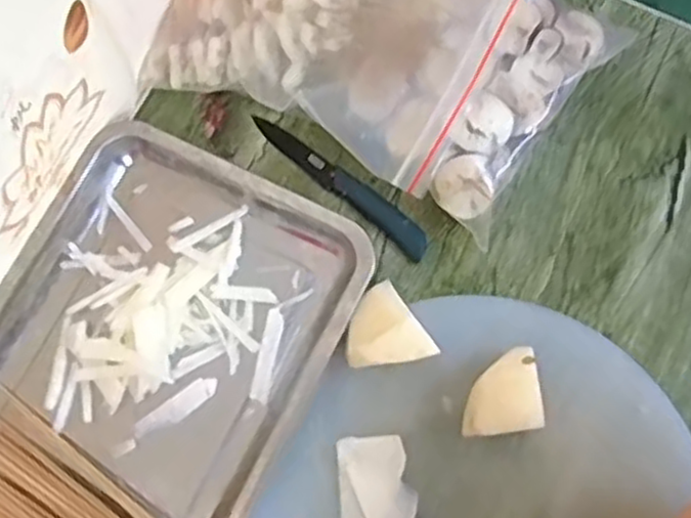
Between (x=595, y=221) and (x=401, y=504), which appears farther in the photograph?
(x=595, y=221)

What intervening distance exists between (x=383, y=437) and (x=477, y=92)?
0.907 feet

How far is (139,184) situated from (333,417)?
258 mm

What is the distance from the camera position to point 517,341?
58.6 cm

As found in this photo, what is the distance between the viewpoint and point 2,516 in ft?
1.914

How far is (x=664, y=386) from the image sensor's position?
588 mm

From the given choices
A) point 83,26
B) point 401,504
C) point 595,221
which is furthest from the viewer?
point 595,221

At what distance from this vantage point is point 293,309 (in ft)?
2.010

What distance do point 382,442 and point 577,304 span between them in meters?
0.192

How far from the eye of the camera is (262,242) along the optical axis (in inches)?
24.66

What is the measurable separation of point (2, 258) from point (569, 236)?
1.456 ft

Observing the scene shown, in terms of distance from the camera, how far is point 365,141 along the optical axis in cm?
55.0

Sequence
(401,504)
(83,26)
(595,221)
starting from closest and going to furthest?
(83,26) < (401,504) < (595,221)

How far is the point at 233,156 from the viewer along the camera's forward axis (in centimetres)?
65.2

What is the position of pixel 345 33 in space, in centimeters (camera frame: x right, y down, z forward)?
(0.0, -17.7, 59.1)

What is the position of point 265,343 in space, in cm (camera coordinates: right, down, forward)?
(-6.4, 6.7, 60.5)

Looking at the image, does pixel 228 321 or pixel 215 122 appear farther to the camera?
pixel 215 122

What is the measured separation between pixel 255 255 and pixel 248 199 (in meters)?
0.047

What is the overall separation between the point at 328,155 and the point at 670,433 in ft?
1.154

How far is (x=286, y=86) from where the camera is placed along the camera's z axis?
0.614m

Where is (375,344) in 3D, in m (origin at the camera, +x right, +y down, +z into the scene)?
(0.022, 0.064, 0.564)

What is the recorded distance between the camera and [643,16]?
66.4cm

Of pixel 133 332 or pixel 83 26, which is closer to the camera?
pixel 83 26
